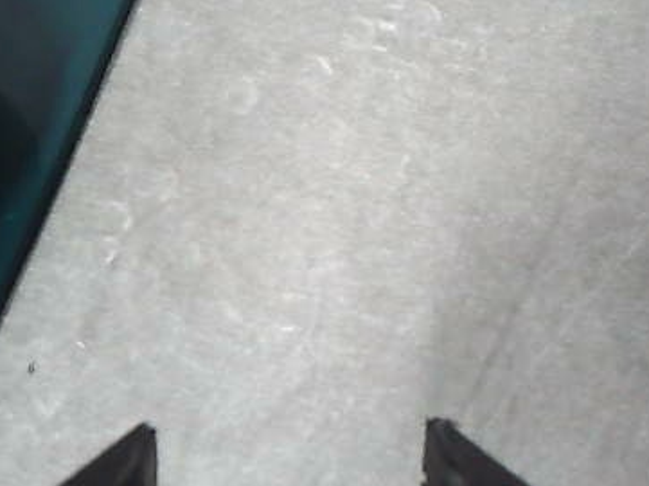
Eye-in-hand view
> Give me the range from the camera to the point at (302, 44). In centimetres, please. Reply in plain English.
Depth: 29.4 centimetres.
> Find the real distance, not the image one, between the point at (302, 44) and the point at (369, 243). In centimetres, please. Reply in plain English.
Around 7.9 centimetres, point to point.
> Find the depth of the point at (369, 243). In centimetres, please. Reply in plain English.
The camera is 27.1 centimetres from the point at (369, 243).
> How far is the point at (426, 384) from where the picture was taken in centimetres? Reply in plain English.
Close to 25.7 centimetres.
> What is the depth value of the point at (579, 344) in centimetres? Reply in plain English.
I'd say 26.1 centimetres.
